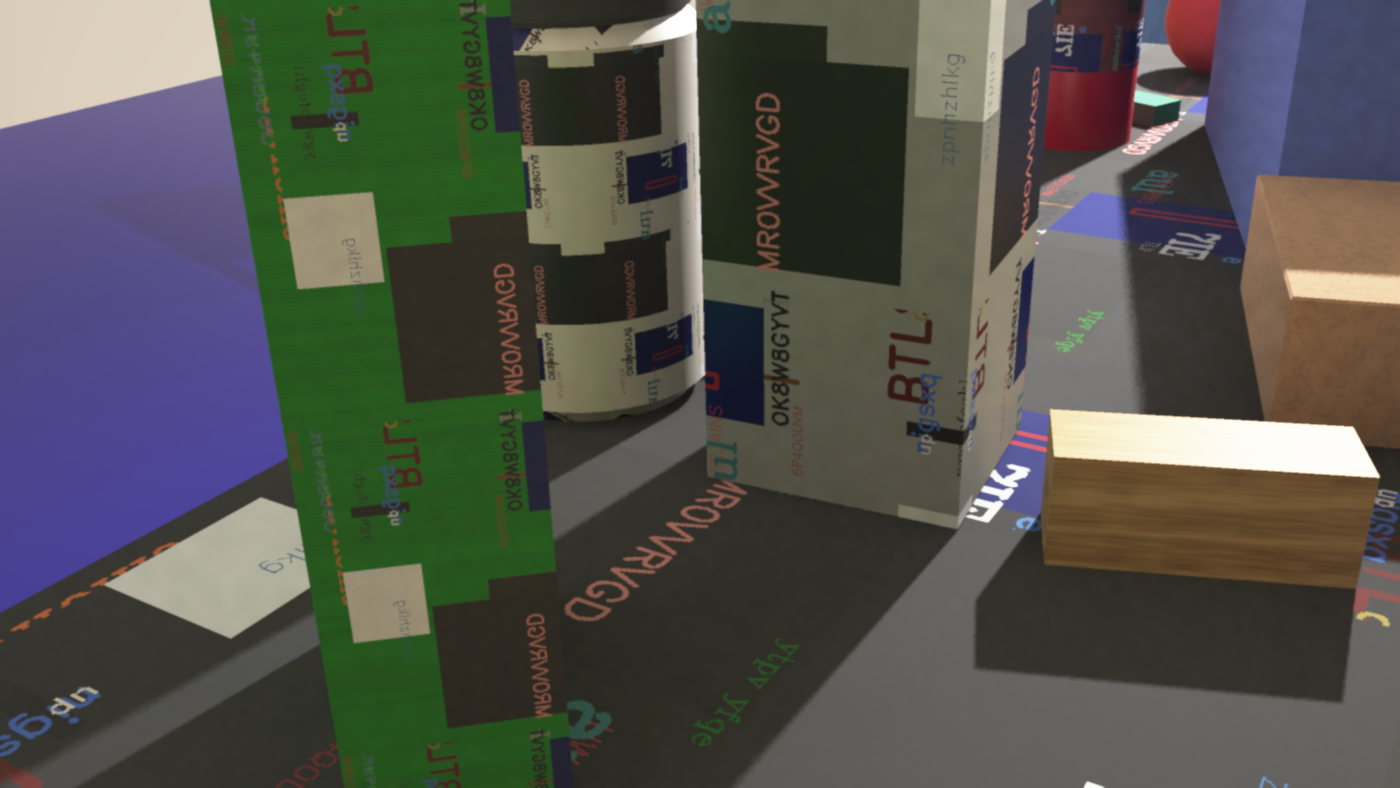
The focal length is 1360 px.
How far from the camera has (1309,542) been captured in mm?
330

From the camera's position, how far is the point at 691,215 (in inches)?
16.31

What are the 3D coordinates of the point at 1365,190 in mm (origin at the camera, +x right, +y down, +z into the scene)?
(232, -71, 477)

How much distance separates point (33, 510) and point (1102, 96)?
2.00 m

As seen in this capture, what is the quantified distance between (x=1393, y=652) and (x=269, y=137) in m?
0.26

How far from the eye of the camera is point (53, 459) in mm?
2358

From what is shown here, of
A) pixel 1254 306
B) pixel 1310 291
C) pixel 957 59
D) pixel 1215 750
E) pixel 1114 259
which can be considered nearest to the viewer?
pixel 1215 750

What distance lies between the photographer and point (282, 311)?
20.9 cm

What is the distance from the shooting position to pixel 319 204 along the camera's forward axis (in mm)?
203

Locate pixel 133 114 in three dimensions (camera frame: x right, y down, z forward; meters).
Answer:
(-1.965, -0.969, 4.732)

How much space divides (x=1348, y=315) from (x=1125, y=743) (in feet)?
0.55

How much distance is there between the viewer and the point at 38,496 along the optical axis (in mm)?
2238

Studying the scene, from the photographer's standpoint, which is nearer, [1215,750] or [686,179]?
[1215,750]

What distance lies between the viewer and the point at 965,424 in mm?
350

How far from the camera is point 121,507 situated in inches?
86.51

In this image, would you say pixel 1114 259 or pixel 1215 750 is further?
pixel 1114 259

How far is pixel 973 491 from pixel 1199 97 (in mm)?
522

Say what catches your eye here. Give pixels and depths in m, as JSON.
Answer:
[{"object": "block", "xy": [1207, 497], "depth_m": 0.330}]
